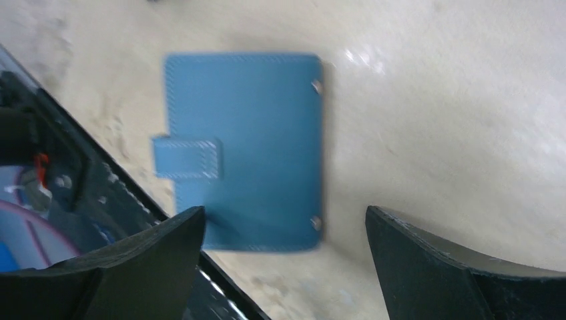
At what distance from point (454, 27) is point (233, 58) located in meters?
0.102

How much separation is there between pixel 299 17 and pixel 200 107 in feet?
0.247

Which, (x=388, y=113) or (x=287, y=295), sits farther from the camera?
(x=287, y=295)

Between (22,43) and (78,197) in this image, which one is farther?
(22,43)

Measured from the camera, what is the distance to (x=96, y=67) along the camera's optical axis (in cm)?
26.7

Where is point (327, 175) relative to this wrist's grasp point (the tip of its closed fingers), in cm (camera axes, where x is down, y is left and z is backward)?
(-2.0, -2.4, -1.6)

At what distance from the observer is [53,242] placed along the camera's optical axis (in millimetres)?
336

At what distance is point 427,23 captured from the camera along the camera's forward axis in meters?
0.131

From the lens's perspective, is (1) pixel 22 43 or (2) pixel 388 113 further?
(1) pixel 22 43

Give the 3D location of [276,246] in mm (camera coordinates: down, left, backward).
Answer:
(44, 6, -156)

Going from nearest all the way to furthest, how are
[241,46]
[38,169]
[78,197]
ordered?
[241,46] → [78,197] → [38,169]

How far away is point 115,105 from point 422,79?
0.252 m

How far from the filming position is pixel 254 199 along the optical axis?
0.153m

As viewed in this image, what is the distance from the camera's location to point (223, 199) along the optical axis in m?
0.154

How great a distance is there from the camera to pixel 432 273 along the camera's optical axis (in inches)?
3.16

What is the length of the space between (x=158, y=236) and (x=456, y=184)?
5.00 inches

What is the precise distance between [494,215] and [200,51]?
197mm

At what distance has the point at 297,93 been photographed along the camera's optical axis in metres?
0.146

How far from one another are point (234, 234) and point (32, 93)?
1.114ft

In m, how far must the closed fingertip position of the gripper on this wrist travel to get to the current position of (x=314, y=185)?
0.022

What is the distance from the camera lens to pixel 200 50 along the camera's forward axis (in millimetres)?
201

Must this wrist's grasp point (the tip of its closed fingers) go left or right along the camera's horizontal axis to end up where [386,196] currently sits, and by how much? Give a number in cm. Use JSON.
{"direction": "right", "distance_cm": 5.2}

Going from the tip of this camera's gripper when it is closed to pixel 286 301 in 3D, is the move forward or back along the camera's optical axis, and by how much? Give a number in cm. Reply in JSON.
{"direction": "forward", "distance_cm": 4.1}

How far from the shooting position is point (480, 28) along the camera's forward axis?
0.398ft

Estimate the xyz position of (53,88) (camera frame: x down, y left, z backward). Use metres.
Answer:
(-0.083, 0.257, -0.313)

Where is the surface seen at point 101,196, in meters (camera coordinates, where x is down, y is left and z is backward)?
(0.031, 0.181, -0.279)

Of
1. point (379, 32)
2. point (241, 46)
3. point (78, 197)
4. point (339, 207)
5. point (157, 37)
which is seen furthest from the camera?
point (78, 197)
